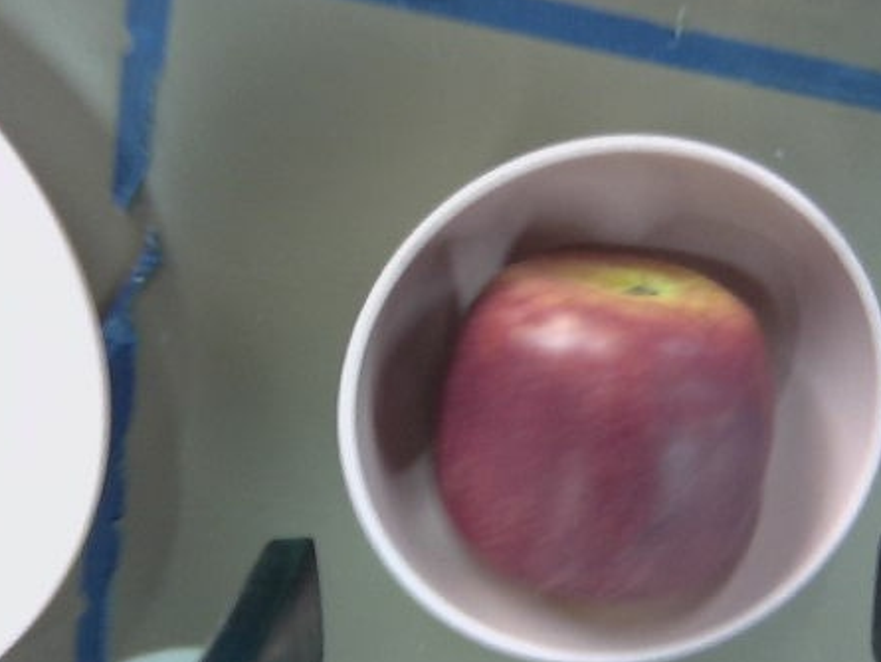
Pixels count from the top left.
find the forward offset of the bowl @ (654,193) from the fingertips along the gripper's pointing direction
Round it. 0.08 metres.
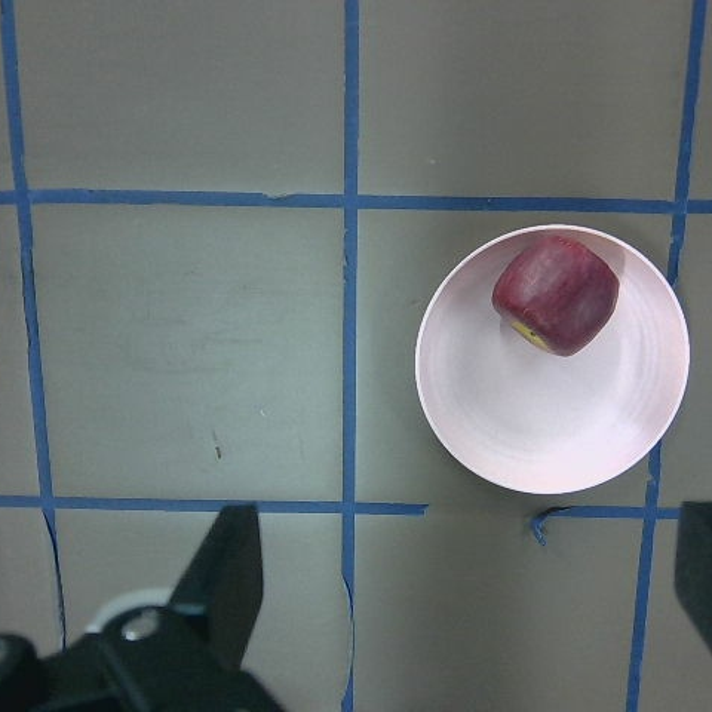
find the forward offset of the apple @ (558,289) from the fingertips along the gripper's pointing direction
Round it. 0.29 metres.
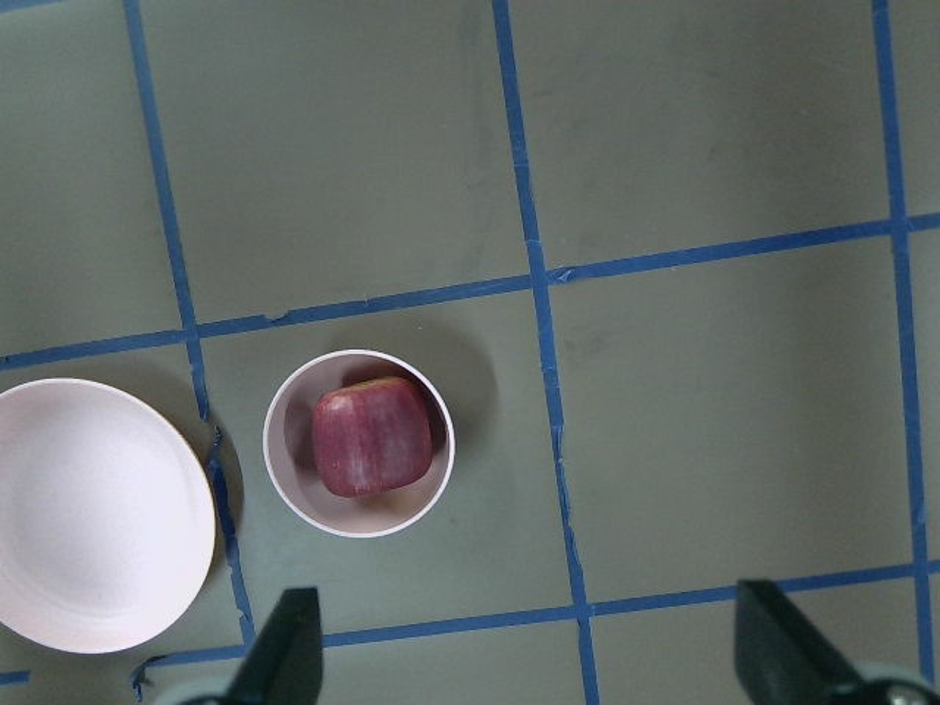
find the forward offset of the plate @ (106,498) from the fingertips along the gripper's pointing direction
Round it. 0.31 metres.
